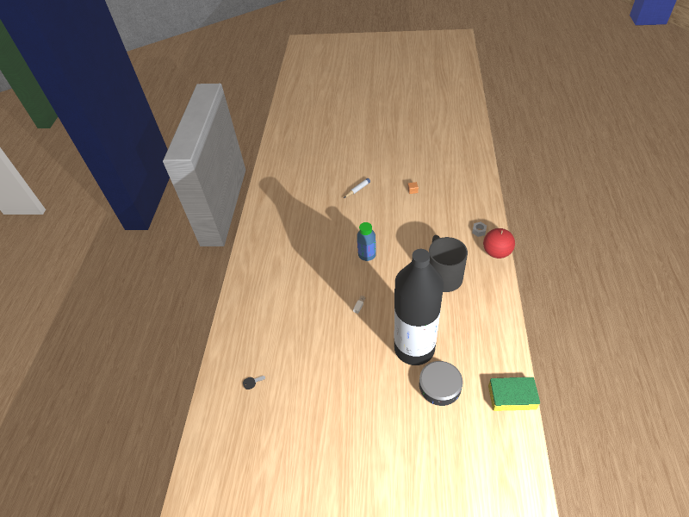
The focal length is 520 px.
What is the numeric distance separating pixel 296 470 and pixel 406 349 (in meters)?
0.312

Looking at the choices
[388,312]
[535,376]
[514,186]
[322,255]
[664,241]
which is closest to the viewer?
[388,312]

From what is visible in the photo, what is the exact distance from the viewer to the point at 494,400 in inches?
39.22

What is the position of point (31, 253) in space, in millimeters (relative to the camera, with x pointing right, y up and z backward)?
(-1391, 21, -2297)

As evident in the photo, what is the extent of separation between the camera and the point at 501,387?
1.011m

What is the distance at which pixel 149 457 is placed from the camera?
1.683 m

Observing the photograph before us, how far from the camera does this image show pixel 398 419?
1.018 metres

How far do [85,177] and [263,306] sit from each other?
1856 mm

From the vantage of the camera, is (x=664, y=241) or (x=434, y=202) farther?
(x=664, y=241)

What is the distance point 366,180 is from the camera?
4.722ft

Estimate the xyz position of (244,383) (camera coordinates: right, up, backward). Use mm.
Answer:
(-211, -262, -1087)

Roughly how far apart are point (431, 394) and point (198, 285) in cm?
135.6

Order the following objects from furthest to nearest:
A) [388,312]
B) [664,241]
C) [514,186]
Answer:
[514,186], [664,241], [388,312]

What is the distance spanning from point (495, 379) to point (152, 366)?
4.385 ft

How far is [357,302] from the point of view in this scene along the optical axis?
1186 millimetres

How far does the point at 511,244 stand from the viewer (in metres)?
1.208

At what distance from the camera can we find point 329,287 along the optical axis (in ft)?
4.046

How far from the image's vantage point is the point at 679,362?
1762 millimetres

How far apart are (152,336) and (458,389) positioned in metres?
1.361

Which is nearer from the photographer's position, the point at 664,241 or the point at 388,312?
the point at 388,312

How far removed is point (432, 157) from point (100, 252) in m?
1.558

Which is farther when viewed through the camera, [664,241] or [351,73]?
[664,241]

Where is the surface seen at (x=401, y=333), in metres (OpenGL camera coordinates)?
(0.112, -0.146, -1.012)
